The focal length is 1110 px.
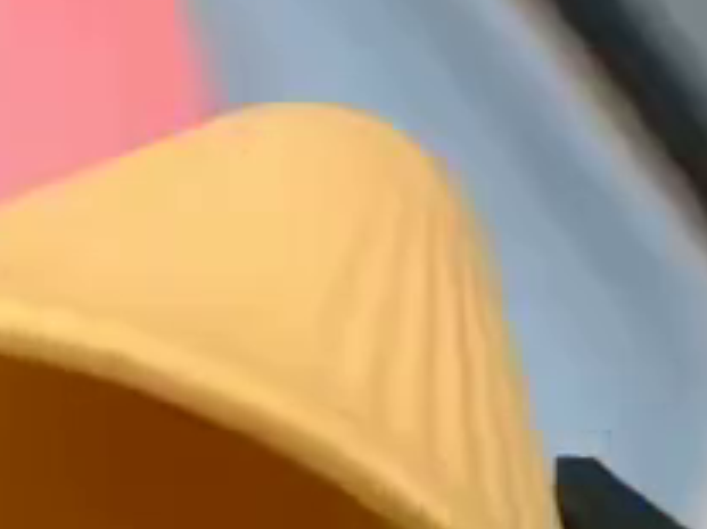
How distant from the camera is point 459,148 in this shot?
0.338 m

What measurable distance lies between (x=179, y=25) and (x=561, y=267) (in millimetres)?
130

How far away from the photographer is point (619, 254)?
1.069 ft

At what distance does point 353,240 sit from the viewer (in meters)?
0.102

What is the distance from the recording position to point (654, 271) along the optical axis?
31.9cm

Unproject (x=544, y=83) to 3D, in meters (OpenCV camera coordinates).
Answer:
(0.056, -0.052, 0.321)

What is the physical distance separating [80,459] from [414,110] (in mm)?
221

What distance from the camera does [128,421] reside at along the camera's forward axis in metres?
0.140

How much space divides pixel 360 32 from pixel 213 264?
272 millimetres

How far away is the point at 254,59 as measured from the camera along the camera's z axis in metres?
0.335

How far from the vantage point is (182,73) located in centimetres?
31.1

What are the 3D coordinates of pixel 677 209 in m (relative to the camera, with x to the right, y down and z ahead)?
(0.094, -0.016, 0.316)

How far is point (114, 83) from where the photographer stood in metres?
0.310

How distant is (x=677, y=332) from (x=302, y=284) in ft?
0.817

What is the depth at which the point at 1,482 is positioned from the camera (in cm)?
12.7

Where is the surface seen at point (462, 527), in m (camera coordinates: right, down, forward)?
(0.006, 0.015, 0.063)

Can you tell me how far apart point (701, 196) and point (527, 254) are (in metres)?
0.055
